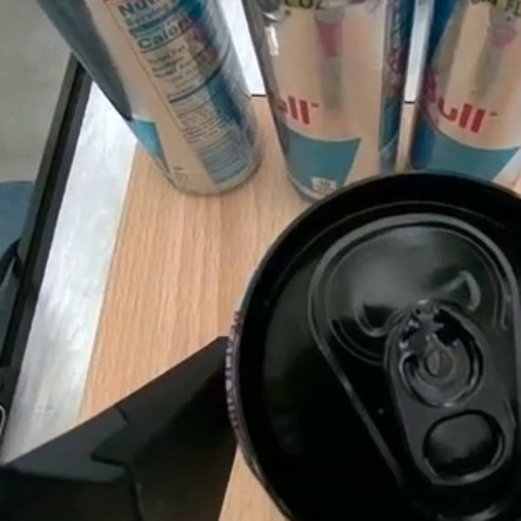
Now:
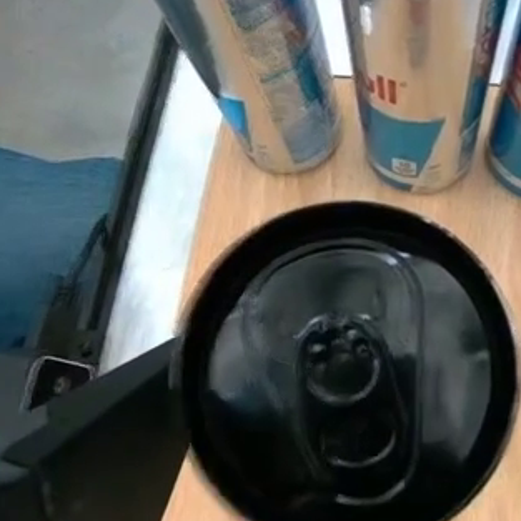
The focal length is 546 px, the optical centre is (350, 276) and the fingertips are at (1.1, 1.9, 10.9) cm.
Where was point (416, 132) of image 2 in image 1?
[333, 151]
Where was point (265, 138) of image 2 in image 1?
[181, 160]
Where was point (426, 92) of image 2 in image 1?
[340, 112]
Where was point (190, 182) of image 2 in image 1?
[108, 205]
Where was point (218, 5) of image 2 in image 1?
[116, 25]
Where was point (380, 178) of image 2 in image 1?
[301, 197]
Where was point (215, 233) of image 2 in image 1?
[133, 257]
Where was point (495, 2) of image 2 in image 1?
[398, 23]
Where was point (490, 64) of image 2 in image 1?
[402, 83]
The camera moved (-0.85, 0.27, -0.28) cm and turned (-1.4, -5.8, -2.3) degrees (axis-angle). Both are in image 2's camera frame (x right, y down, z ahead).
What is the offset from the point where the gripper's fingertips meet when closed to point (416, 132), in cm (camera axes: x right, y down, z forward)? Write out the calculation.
Same point in image 1: (333, 151)
Lens distortion: small
Corrected for the turn = (333, 151) rotated by (1.4, 5.8, 2.3) degrees = (394, 137)
Parallax in x = 394 - 416 = -22 px
Pixels from centre = 394 - 350 = 44 px
Depth = (focal length × move right - pixels from centre × move ahead) / parallax = (546 × (-0.85) - 44 × (-0.28)) / (-22) = (-464.1 - (-12.32)) / (-22) = -451.78 / (-22) = 20.5 cm
Right of the camera = (x - centre x) × depth / focal length = (416 - 350) × 20.5 / 546 = 2.5 cm
Down from the camera = (y - centre y) × depth / focal length = (132 - 276) × 20.5 / 546 = -5.4 cm
Offset = (right, down, depth) - fingertips = (2.5, -5.4, 20.5) - (1.1, 1.9, 10.9) = (1.4, -7.3, 9.6) cm
Between the fingers? no
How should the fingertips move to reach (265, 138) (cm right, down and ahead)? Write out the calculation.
Same point in image 1: (181, 160)
Lens distortion: small
Corrected for the turn = (181, 160) rotated by (1.4, 5.8, 2.3) degrees = (244, 144)
Parallax in x = 244 - 265 = -21 px
Pixels from centre = 244 - 350 = -106 px
Depth = (focal length × move right - pixels from centre × move ahead) / parallax = (546 × (-0.85) - (-106) × (-0.28)) / (-21) = (-464.1 - 29.68) / (-21) = -493.78 / (-21) = 23.5 cm
Right of the camera = (x - centre x) × depth / focal length = (265 - 350) × 23.5 / 546 = -3.7 cm
Down from the camera = (y - centre y) × depth / focal length = (138 - 276) × 23.5 / 546 = -5.9 cm
Offset = (right, down, depth) - fingertips = (-3.7, -5.9, 23.5) - (1.1, 1.9, 10.9) = (-4.8, -7.8, 12.6) cm
Between the fingers? no
